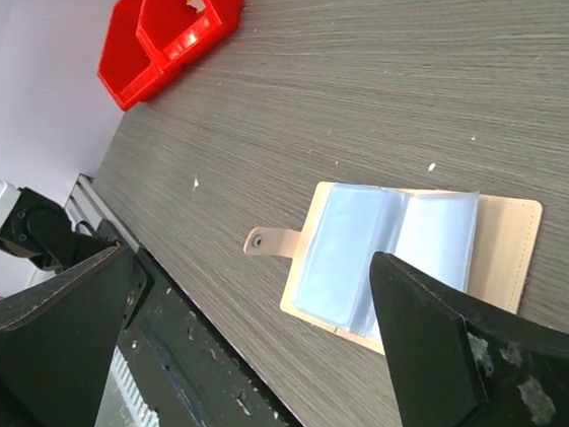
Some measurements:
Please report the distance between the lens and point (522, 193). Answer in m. About 0.243 m.
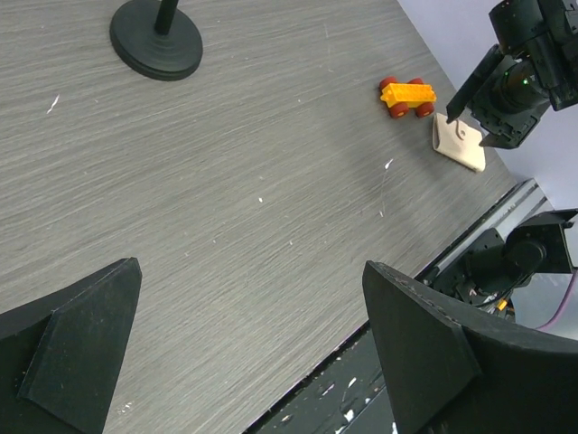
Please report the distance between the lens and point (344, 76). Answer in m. About 0.614 m.
